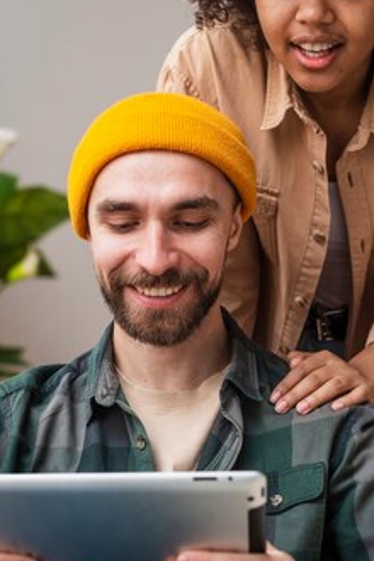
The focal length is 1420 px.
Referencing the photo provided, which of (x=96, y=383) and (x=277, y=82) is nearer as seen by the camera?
(x=96, y=383)

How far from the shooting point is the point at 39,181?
5.08m

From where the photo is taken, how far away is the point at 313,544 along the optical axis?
1.55 m

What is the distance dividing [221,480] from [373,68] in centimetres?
103

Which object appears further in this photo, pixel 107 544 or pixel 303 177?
pixel 303 177

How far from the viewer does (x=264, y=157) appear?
6.69 ft

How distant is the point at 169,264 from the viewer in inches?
61.9

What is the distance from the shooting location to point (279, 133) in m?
2.04

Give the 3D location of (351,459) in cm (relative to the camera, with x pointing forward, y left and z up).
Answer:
(158, -18, -20)

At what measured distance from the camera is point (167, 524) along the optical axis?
1.21 m

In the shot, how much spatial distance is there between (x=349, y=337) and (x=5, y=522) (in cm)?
99

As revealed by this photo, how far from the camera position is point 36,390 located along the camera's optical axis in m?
1.68

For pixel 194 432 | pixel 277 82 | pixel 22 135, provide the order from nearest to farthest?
pixel 194 432 → pixel 277 82 → pixel 22 135

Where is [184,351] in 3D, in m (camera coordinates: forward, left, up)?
(1.64, 0.00, -0.08)

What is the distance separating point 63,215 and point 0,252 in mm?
224

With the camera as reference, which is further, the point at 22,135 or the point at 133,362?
the point at 22,135

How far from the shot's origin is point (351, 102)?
81.5 inches

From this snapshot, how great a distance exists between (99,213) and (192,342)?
0.19 metres

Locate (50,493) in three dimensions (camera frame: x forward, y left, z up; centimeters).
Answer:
(119, 11, -18)

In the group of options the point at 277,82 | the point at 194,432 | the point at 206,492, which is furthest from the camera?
the point at 277,82

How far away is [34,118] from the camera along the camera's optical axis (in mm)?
5022

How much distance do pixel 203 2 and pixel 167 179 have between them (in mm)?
544

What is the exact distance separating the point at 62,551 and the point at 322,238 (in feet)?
2.95
